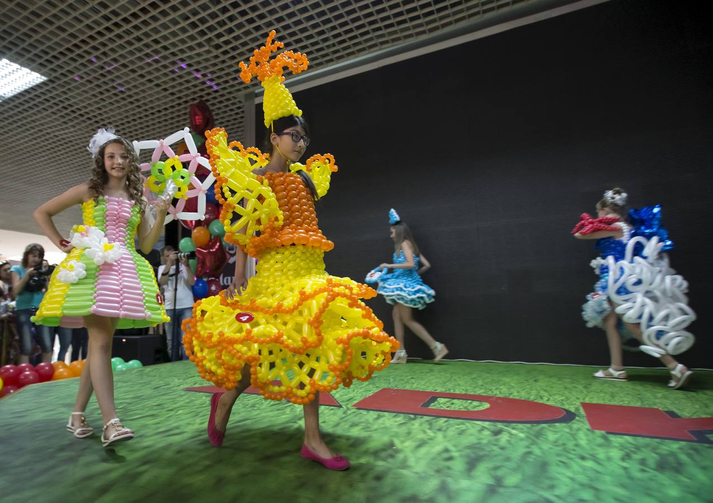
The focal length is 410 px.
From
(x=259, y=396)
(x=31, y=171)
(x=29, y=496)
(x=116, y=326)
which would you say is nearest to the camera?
(x=29, y=496)

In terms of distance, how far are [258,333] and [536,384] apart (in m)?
2.38

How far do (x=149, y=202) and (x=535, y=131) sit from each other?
372cm

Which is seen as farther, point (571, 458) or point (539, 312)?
point (539, 312)

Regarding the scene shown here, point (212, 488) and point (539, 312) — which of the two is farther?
point (539, 312)

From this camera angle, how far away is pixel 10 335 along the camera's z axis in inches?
192

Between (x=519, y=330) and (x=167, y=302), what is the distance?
4.28m

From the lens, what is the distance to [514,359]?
4133 mm

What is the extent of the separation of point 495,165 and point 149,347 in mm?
4599

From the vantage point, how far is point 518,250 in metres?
4.23

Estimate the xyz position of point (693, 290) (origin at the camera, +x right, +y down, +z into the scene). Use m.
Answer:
(2.88, 0.33, 3.54)

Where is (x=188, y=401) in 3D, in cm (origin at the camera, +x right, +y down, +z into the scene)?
(-107, 95, 263)

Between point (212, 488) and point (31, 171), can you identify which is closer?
point (212, 488)

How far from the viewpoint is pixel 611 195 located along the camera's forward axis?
3236mm

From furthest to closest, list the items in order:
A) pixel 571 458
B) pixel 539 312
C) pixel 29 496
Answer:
pixel 539 312
pixel 571 458
pixel 29 496

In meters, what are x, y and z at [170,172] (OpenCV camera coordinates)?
(-1.02, -0.43, 2.28)

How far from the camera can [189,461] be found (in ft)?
5.19

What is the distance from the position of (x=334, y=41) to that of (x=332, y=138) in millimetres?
1128

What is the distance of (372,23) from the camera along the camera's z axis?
4.46 meters

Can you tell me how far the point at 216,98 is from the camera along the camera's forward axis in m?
5.66

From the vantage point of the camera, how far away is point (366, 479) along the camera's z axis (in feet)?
4.59

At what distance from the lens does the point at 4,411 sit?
2.59m

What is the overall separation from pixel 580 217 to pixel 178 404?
12.3ft
